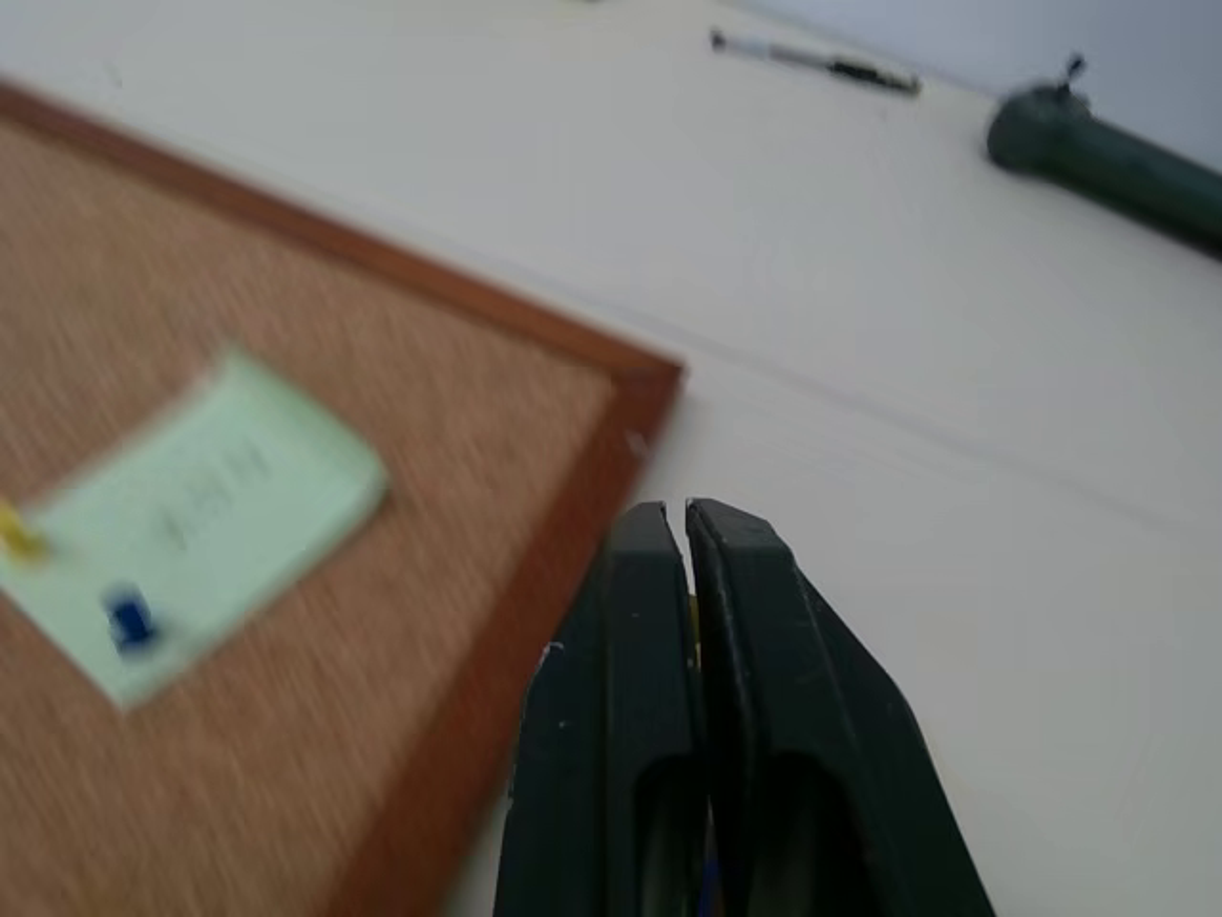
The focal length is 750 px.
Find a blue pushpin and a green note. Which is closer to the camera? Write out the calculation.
Blue pushpin: at (134, 631), depth ≈ 15.1 cm
Green note: at (243, 486), depth ≈ 18.0 cm
Comparison: 15.1 < 18.0
Closer: blue pushpin
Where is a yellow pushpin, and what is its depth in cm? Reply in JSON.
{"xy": [27, 545], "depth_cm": 15.9}
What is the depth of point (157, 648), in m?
0.150
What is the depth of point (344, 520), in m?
0.179
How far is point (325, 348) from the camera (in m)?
0.217
